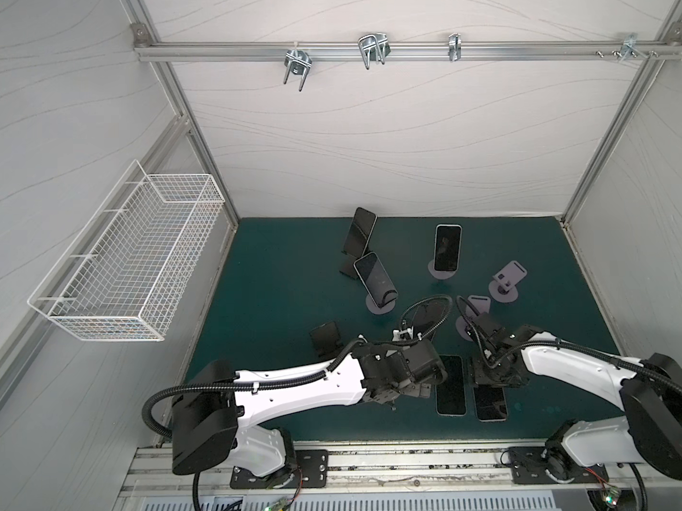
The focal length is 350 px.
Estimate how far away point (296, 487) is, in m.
0.725
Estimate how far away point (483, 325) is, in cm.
72.3
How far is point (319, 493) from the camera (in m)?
0.726
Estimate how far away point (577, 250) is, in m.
1.226
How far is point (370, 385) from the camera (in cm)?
51.8
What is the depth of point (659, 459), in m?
0.455
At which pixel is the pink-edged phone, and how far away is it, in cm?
(421, 316), 99.0 cm
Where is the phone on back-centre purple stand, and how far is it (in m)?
(369, 267), 0.949 m
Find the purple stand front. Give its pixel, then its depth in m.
(503, 288), 0.996 m
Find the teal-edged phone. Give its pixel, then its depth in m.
(450, 402), 0.873 m
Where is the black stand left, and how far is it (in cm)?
(324, 336), 84.3 cm
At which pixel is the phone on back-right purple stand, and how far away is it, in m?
(447, 250), 1.024 m
